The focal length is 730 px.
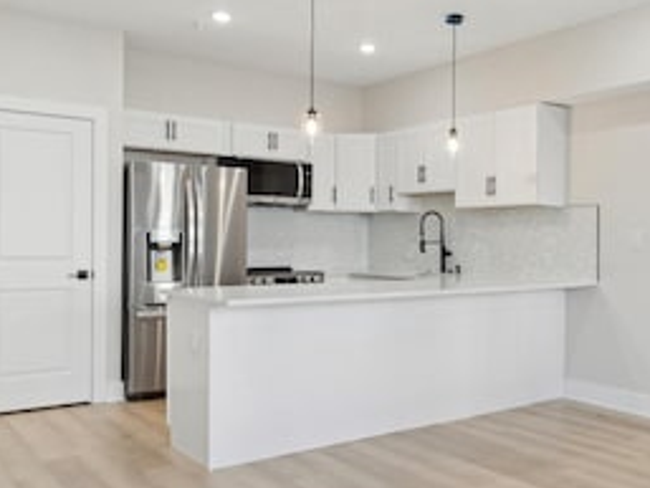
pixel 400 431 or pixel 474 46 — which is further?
pixel 474 46

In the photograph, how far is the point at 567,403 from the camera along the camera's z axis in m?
5.15

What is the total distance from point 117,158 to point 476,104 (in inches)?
108

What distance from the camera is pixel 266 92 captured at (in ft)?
22.0

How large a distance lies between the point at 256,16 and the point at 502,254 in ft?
8.67

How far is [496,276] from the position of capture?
5.90 meters

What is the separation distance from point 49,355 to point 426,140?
10.9ft

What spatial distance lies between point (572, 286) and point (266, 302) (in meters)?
2.43

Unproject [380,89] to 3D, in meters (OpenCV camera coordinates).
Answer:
(0.57, -1.48, 7.03)

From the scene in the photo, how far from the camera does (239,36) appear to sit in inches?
219

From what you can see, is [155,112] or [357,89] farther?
[357,89]

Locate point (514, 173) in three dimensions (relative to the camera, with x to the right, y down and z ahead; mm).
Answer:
(1429, -528, 5324)

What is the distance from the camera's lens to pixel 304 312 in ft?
13.4

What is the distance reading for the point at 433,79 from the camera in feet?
20.7

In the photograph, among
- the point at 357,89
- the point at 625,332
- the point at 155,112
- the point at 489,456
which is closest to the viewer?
the point at 489,456

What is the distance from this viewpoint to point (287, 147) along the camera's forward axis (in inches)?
256

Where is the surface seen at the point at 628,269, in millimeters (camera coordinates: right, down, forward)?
(2127, 176, 4887)

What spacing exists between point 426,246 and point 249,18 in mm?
2638

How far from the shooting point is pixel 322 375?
4.14 meters

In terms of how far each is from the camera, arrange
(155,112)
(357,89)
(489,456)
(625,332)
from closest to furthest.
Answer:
1. (489,456)
2. (625,332)
3. (155,112)
4. (357,89)

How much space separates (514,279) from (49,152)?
3433mm

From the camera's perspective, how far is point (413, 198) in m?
6.64

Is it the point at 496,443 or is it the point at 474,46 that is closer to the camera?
the point at 496,443
